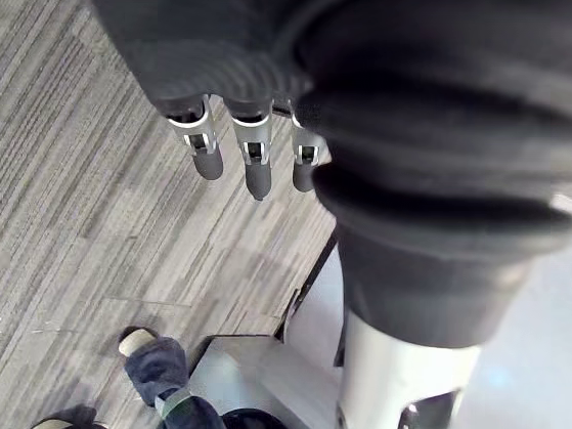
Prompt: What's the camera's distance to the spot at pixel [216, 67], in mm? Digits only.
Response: 75

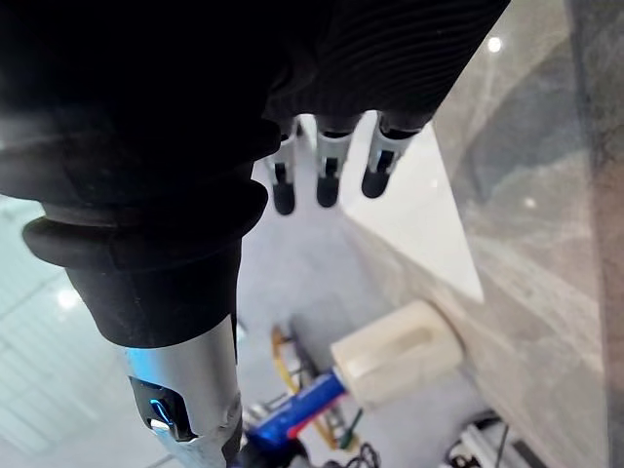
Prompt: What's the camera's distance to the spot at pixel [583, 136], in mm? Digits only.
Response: 115

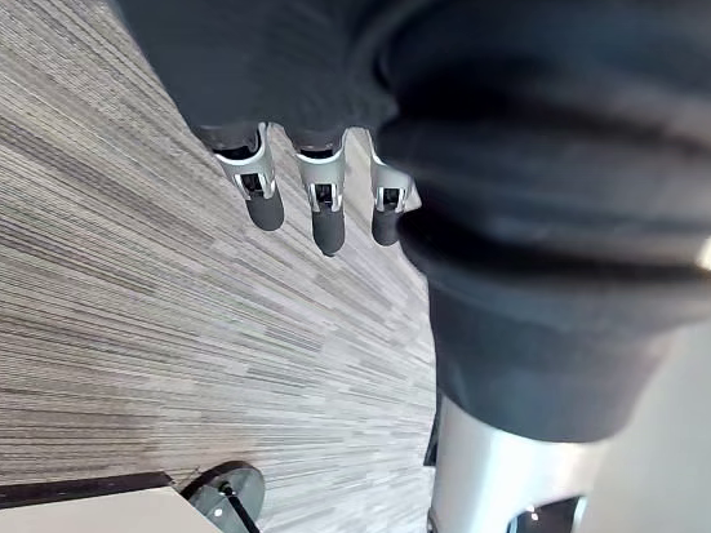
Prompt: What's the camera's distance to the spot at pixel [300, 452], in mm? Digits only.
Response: 1339

